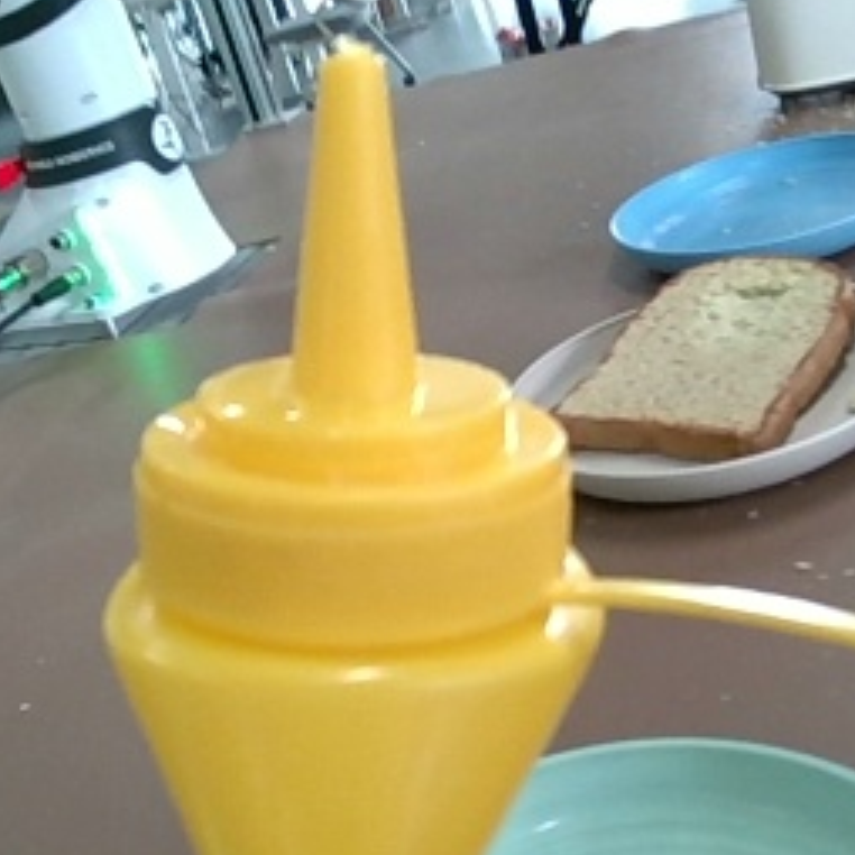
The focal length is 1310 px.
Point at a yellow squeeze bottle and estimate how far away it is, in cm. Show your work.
Pixel: (351, 651)
Edges: (120, 588), (541, 750)
Span in pixels = √((541 − 120)² + (750 − 588)²) = 451 px
Actual span ≈ 3.7 cm
Distance = focal length × actual span ÷ span in pixels = 1310 × 3.7 ÷ 451 = 10.7 cm
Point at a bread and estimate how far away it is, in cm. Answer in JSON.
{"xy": [738, 341], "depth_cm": 61.6}
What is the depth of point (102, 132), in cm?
101.2
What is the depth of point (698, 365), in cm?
61.2
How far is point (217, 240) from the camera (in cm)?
108.6
